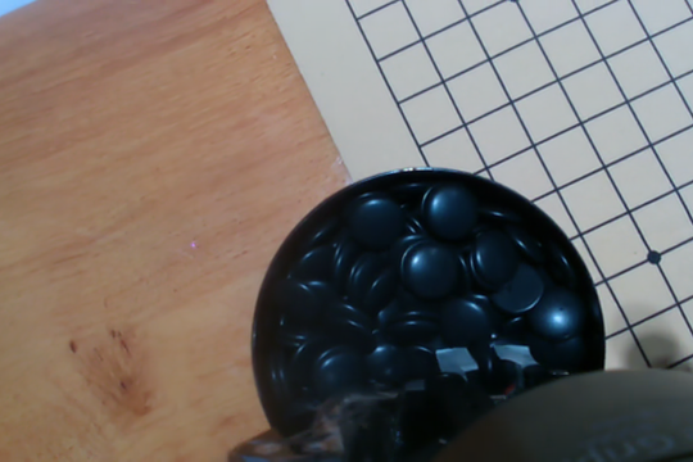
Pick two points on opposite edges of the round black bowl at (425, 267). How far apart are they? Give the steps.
True span ≈ 12.3 cm
Edges: (254, 320), (577, 256)
Span in pixels = sqrt((577 - 254)^2 + (320 - 256)^2) = 329 px
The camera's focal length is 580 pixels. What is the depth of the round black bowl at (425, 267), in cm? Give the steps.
Depth = focal length * true span / span in pixels = 580 * 12.3 / 329 = 21.7 cm
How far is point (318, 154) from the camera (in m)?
0.270
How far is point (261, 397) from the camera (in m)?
0.213
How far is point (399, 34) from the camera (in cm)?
27.3
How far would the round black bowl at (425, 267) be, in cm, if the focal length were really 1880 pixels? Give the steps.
Depth = focal length * true span / span in pixels = 1880 * 12.3 / 329 = 70.3 cm
